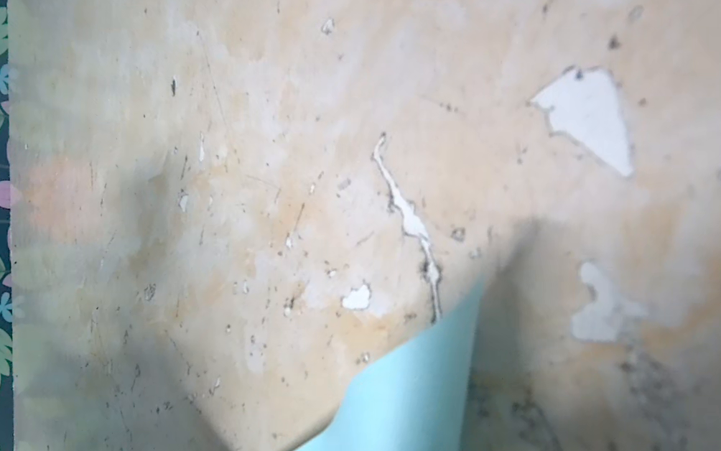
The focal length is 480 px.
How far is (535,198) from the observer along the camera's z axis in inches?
3.35

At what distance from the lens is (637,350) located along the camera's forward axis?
70 millimetres

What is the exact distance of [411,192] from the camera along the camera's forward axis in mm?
106

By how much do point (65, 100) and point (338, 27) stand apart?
31.8 centimetres

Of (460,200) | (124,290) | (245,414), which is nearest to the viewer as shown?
(460,200)

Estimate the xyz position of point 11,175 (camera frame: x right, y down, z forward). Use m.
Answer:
(-0.394, -0.049, 0.565)

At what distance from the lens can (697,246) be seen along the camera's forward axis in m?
0.066

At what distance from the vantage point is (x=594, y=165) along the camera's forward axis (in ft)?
0.256

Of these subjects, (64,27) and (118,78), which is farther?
(64,27)

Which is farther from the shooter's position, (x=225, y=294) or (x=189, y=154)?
(x=189, y=154)

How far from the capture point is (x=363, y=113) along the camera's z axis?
4.71 inches

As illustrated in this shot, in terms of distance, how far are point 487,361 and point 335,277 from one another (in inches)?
1.85

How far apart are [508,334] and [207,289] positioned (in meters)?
0.124

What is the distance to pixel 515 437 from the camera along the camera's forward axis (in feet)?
0.273

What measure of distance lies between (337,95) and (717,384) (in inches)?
3.88

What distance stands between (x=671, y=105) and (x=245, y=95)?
4.92 inches

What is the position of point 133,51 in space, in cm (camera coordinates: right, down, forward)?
(-11.1, -7.8, 25.2)

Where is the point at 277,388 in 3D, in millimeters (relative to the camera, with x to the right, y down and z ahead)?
(-24, 46, 140)

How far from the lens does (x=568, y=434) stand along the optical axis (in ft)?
0.251

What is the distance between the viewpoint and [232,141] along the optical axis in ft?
0.555

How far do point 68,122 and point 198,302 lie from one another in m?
0.244

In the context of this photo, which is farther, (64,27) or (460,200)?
(64,27)

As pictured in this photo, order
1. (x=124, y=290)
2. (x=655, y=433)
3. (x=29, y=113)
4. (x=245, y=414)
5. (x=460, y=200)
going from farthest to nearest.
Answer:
(x=29, y=113) → (x=124, y=290) → (x=245, y=414) → (x=460, y=200) → (x=655, y=433)
